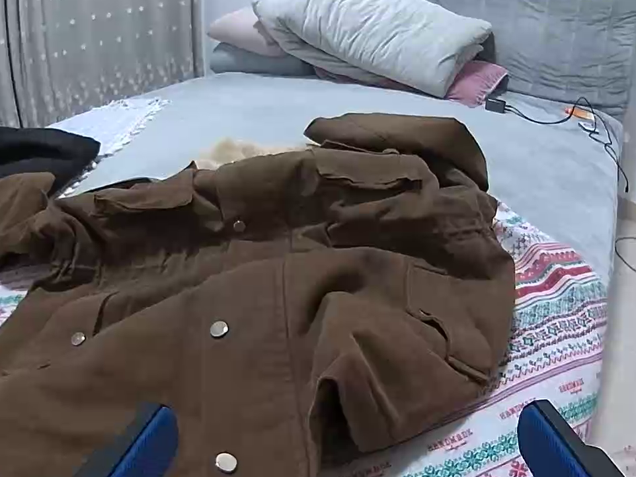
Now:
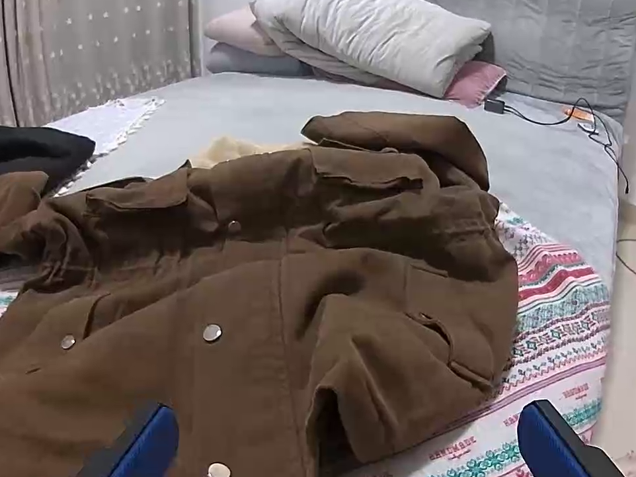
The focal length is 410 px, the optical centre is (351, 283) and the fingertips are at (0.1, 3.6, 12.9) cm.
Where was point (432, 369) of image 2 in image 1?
[430, 363]
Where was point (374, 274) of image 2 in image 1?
[375, 272]
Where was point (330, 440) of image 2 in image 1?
[332, 430]
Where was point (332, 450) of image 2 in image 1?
[334, 440]
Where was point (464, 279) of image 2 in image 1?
[462, 277]
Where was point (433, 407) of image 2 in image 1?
[431, 400]
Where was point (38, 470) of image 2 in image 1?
[48, 462]
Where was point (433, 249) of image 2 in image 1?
[432, 248]
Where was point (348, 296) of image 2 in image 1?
[350, 294]
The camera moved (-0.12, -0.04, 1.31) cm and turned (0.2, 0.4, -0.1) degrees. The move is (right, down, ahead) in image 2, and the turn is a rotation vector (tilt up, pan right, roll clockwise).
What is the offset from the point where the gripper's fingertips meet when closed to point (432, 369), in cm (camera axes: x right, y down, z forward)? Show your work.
Same point in image 1: (430, 363)
Lens distortion: small
With the camera's turn undone = (430, 363) rotated by (-0.2, -0.4, 0.1) degrees = (427, 365)
Parallax in x = 427 - 432 = -5 px, too small to triangulate
Estimated depth ~ 28.1 cm
Right of the camera ~ 5.7 cm
Down from the camera ~ 6.1 cm
Offset = (right, down, depth) - fingertips = (5.7, 6.1, 28.1) - (0.1, 3.6, 12.9) = (5.6, 2.5, 15.2) cm
Between the fingers? no
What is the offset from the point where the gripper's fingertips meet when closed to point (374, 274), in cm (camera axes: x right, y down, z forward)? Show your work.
Same point in image 1: (375, 272)
Lens distortion: small
With the camera's turn undone = (375, 272) rotated by (-0.2, -0.4, 0.1) degrees = (372, 273)
Parallax in x = 372 - 374 = -2 px, too small to triangulate
Estimated depth ~ 35.4 cm
Right of the camera = (x - centre x) * depth / focal length = (374 - 351) * 35.4 / 410 = 2.0 cm
Down from the camera = (y - centre y) * depth / focal length = (274 - 283) * 35.4 / 410 = -0.8 cm
Offset = (right, down, depth) - fingertips = (2.0, -0.8, 35.4) - (0.1, 3.6, 12.9) = (1.9, -4.4, 22.5) cm
Between the fingers? no
